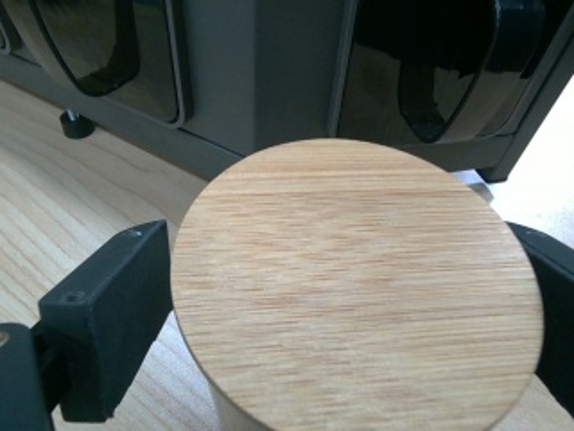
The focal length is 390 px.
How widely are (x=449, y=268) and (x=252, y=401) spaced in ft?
0.128

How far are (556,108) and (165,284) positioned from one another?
334 mm

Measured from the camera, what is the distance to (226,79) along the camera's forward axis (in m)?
0.159

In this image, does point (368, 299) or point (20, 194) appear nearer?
point (368, 299)

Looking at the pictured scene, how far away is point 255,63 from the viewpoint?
147mm

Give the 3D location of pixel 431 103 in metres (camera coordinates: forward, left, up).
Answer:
(0.167, -0.062, 0.048)

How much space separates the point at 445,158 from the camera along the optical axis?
210 mm

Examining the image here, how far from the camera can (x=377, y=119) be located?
0.571 feet

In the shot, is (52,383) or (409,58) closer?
(52,383)

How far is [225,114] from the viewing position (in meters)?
0.172

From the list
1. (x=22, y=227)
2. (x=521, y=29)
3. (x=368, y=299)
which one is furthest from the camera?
(x=22, y=227)

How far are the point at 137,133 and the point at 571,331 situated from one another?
221 millimetres

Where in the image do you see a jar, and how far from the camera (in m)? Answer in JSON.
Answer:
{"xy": [356, 288], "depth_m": 0.063}

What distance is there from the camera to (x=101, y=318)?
0.220 feet

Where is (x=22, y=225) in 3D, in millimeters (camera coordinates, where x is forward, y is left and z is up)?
(204, 138, -5)

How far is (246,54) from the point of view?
14.6 centimetres

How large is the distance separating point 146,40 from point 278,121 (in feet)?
0.214

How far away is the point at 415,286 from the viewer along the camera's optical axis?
64mm
